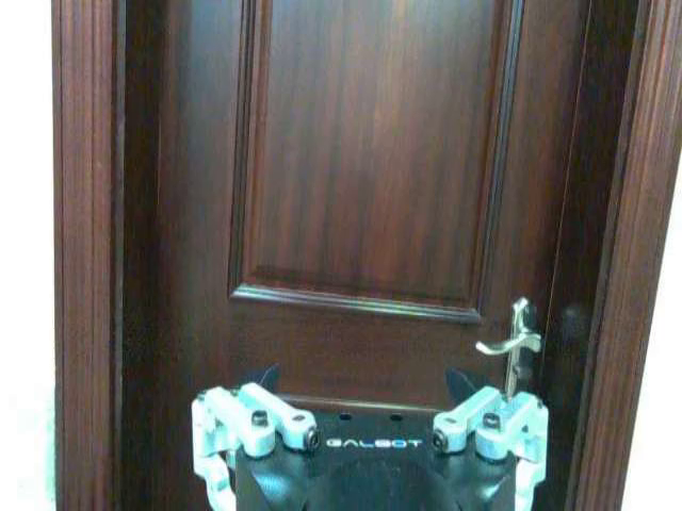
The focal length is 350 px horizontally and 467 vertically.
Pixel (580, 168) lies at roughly fifty-two centimetres from the camera.
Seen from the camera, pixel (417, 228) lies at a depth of fifty-three centimetres.
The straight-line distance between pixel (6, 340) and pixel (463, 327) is sixty-four centimetres.
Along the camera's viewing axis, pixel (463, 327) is fifty-four centimetres out.
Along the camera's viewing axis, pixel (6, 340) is forty-six centimetres out.
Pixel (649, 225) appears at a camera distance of forty-nine centimetres.
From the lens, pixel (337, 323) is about fifty-four centimetres away.
